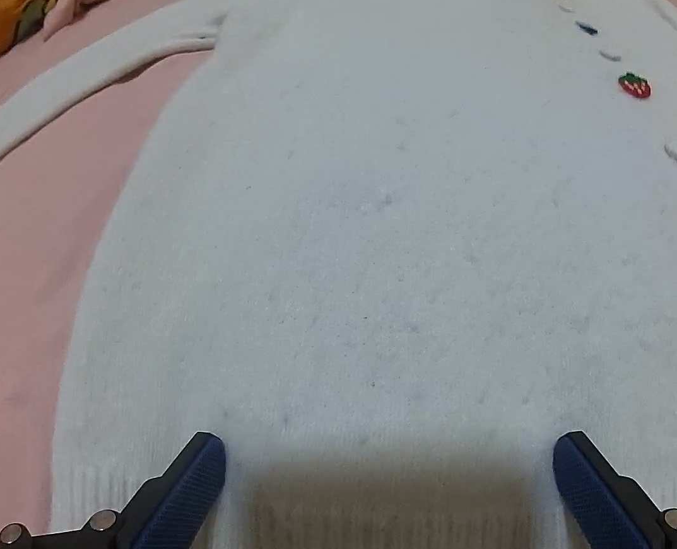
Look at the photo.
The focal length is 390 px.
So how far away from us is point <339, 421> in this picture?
Roughly 9.2 cm from the viewpoint.
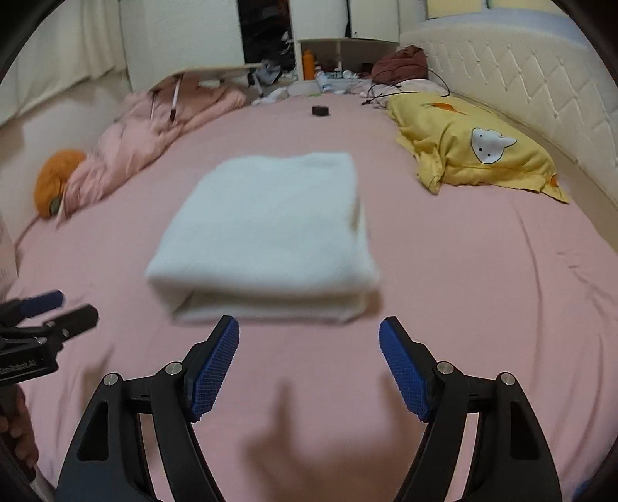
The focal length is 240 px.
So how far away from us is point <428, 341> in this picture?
Roughly 18.9 cm from the viewpoint.
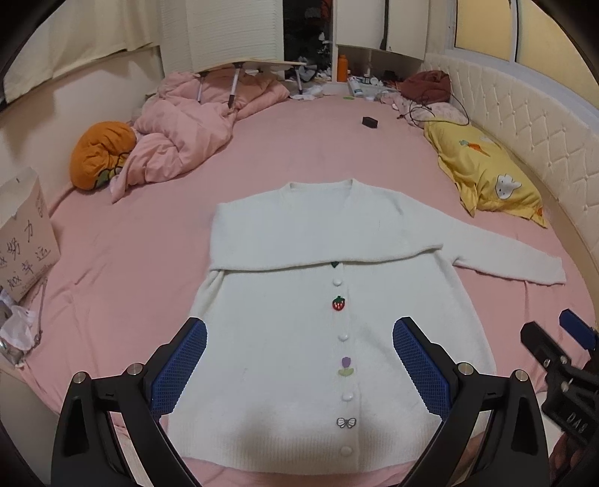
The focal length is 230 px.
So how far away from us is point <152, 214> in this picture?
Roughly 50.9 cm from the viewpoint.
